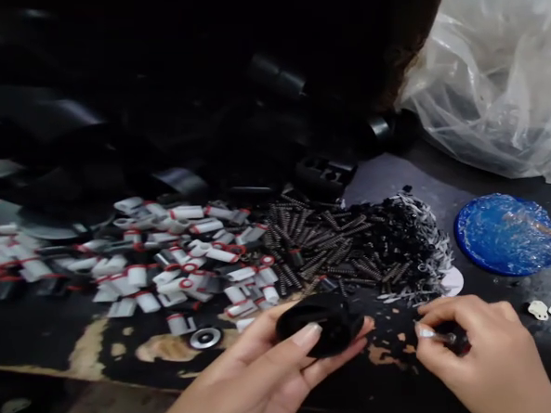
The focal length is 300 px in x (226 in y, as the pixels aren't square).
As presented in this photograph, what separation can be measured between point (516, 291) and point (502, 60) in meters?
0.376

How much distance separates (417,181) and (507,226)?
12.4 centimetres

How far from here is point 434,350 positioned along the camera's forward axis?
177mm

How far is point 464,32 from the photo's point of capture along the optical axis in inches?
10.69

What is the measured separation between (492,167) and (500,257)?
147 mm

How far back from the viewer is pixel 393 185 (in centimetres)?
31.9

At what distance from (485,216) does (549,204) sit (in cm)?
13.2

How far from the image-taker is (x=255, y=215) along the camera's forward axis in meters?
0.292

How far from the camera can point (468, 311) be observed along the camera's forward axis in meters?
0.171

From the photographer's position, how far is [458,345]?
0.176m

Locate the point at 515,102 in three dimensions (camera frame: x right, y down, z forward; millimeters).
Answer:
(215, -147, 242)

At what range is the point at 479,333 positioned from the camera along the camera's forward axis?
0.512 feet

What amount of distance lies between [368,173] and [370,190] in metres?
0.030

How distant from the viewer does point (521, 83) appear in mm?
247

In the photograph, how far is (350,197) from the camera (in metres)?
0.315

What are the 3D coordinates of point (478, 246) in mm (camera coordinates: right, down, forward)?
(182, 53, 254)

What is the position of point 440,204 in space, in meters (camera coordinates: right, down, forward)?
(0.161, -0.006, 0.298)
